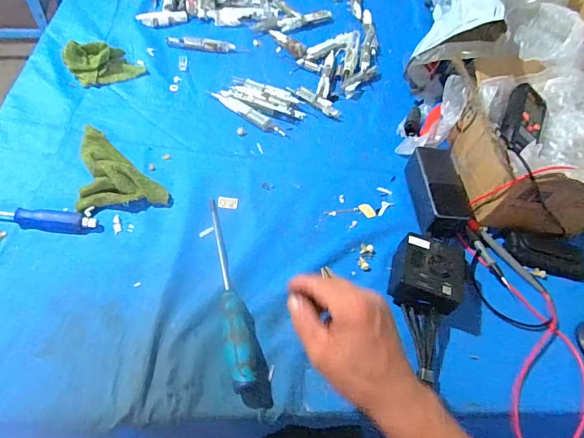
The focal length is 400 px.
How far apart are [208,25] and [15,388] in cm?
67.9

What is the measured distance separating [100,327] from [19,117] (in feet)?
1.167

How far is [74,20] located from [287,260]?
0.595 meters

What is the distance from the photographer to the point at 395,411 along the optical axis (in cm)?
29.9

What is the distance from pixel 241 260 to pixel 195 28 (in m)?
0.517

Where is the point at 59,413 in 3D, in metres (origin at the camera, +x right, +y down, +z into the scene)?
(-0.218, 0.183, 0.374)

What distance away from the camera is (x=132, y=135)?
598mm

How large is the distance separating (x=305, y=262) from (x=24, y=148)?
408 millimetres

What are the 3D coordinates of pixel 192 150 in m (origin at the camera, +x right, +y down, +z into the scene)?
(-0.147, -0.101, 0.593)

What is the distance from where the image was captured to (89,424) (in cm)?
37.5

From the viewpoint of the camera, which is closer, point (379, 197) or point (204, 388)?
point (204, 388)

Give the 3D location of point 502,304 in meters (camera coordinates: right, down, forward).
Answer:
(0.262, 0.106, 0.502)

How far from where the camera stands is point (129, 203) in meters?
0.507

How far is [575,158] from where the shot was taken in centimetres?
56.8

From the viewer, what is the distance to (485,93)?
0.569 m

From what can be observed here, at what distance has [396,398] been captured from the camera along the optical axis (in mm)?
301

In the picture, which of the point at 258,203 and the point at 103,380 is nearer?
the point at 103,380

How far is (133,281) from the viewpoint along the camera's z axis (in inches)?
17.90

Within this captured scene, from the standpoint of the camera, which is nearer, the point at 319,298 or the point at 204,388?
the point at 319,298

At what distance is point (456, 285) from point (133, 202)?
15.97 inches

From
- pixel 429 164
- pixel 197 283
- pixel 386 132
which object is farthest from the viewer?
pixel 386 132

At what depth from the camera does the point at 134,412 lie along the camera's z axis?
377 mm

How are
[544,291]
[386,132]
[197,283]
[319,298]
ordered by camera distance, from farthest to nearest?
1. [386,132]
2. [544,291]
3. [197,283]
4. [319,298]
